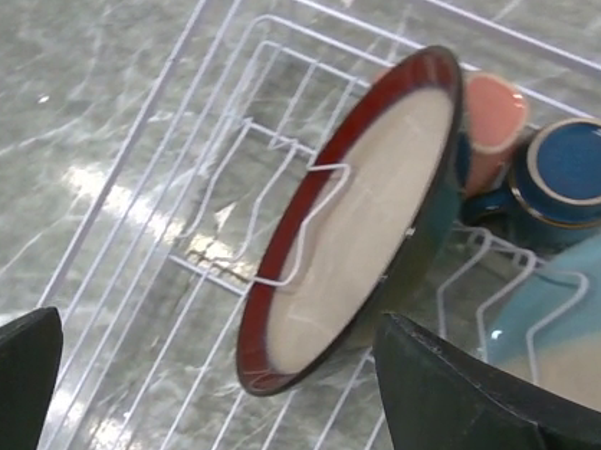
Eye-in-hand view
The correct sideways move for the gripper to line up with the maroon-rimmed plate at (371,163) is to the right.
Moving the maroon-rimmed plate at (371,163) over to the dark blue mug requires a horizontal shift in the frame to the right.
